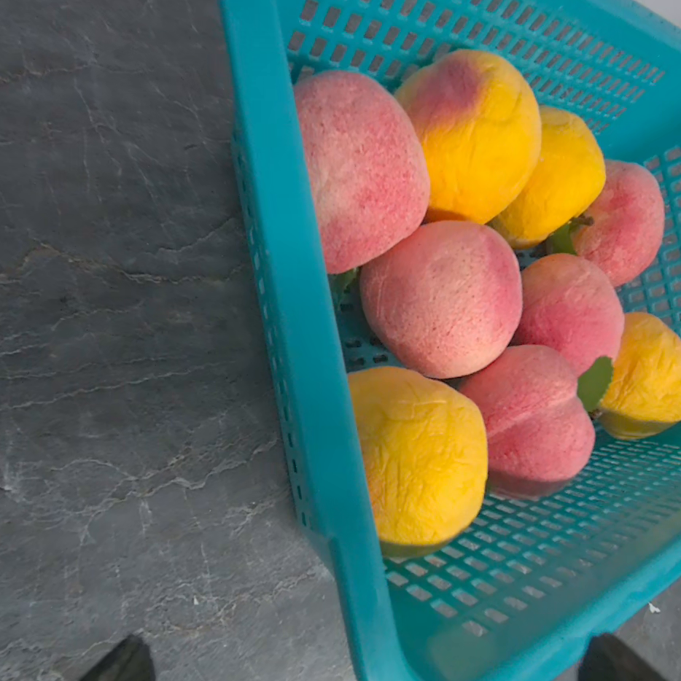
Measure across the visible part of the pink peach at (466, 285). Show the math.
Physical span ≈ 7.1 cm
Endpoints: (384, 343), (513, 254)
Span in the image = √((513 - 384)² + (343 - 254)²) = 157 px
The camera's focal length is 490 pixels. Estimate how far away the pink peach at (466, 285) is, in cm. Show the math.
Depth = focal length × physical span / span in the image = 490 × 7.1 / 157 = 22.2 cm
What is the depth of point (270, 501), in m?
0.222
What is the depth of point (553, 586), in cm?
17.9
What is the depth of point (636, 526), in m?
0.225
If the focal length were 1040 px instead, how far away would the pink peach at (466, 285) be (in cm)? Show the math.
Depth = focal length × physical span / span in the image = 1040 × 7.1 / 157 = 47.0 cm
